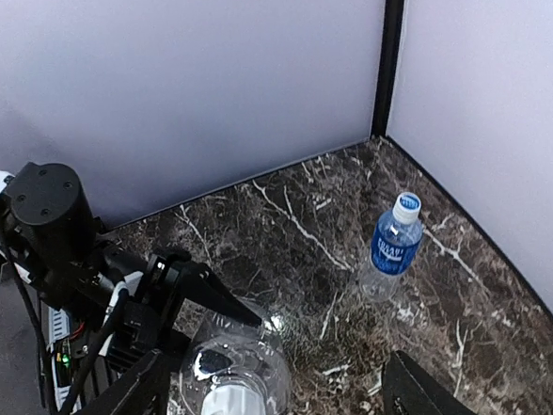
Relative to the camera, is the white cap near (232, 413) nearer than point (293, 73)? yes
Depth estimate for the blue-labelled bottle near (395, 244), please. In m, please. 0.372 m
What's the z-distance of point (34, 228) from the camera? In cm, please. 17.6 cm
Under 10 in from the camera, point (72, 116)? no
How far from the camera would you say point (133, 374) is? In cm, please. 7.4 cm
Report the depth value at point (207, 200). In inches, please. 25.9 in
